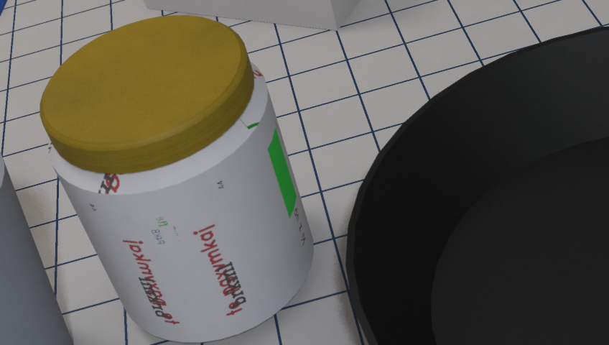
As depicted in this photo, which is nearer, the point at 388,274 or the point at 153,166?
the point at 153,166

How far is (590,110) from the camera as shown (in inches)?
18.44

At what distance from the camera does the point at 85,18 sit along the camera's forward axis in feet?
2.161

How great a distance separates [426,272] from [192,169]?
11.3cm

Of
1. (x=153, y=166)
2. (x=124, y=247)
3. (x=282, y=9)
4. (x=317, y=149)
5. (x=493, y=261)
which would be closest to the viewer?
(x=153, y=166)

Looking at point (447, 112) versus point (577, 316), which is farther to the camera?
point (447, 112)

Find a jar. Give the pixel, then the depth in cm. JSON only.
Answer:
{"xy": [179, 176], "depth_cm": 37.3}

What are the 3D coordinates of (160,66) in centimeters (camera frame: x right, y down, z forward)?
(-5.5, -4.0, 39.5)

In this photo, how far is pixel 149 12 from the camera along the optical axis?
647 millimetres

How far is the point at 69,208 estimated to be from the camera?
522 millimetres

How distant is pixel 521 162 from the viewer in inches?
18.40

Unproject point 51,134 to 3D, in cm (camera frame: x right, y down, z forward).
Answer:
(-9.3, -1.4, 38.1)

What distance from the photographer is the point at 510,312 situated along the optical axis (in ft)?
1.342

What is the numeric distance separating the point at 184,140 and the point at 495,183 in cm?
16.0

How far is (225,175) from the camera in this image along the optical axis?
38.1 cm

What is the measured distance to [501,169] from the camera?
464 mm

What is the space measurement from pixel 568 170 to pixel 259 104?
15.1cm

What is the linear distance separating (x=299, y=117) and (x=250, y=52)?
7.2 cm
